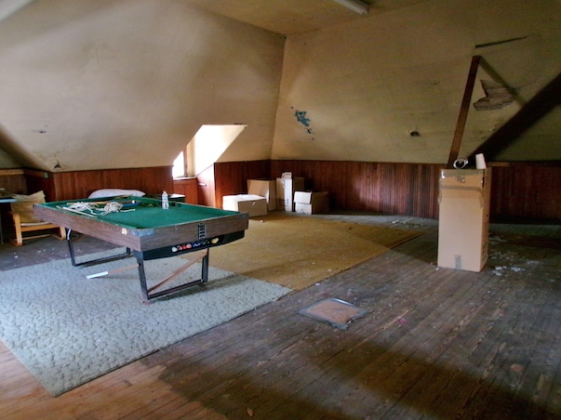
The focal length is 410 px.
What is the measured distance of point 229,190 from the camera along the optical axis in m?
7.95

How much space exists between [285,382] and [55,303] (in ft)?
7.27

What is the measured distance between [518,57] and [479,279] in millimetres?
2559

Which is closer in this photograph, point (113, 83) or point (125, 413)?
point (125, 413)

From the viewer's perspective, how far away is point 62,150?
18.0 ft

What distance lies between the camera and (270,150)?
838 cm

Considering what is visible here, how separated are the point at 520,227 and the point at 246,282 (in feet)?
14.5

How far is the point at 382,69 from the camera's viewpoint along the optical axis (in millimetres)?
5493

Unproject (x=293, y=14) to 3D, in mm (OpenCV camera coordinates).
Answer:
(152, -2291, 4844)

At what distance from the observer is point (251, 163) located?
27.3ft

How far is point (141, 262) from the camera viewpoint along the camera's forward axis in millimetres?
3297

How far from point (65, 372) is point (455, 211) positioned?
3661 millimetres

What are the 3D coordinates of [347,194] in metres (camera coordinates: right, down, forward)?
(1.29, -0.30, 8.00)

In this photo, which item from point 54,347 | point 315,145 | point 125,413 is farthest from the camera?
point 315,145

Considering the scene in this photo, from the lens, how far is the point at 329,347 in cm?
272

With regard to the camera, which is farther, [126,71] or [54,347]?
[126,71]

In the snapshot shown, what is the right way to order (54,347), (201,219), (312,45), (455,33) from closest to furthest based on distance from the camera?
(54,347), (201,219), (455,33), (312,45)

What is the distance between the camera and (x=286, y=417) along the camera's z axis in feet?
6.67

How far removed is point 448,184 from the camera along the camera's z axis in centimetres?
421

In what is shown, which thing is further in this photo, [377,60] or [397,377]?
[377,60]

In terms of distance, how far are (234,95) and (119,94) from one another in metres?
1.76

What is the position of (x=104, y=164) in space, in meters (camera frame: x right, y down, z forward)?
(-2.63, -0.67, 6.18)

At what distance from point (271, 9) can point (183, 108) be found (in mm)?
1921
